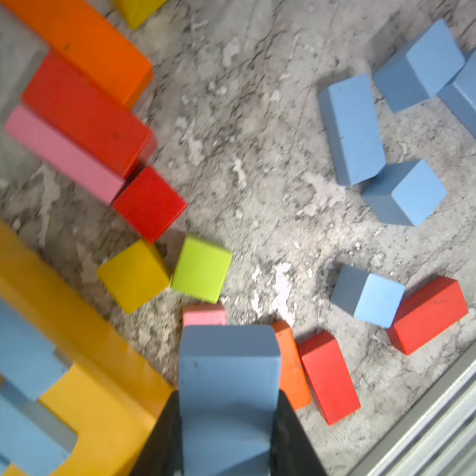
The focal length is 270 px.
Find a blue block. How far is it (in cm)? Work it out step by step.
Position in the image: (349, 116)
Endpoints: (327, 136), (378, 125)
Span in the image = √((378 - 327)² + (136 - 125)²) = 52 px
Real span ≈ 3.2 cm
Distance = focal length · real span / span in the image = 270 · 3.2 / 52 = 16.6 cm
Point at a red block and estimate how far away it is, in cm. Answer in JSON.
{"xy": [431, 311], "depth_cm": 20.4}
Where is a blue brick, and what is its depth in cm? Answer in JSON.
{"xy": [16, 424], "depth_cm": 16.4}
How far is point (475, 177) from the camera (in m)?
0.209
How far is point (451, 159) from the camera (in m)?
0.203
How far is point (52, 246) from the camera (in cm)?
16.8
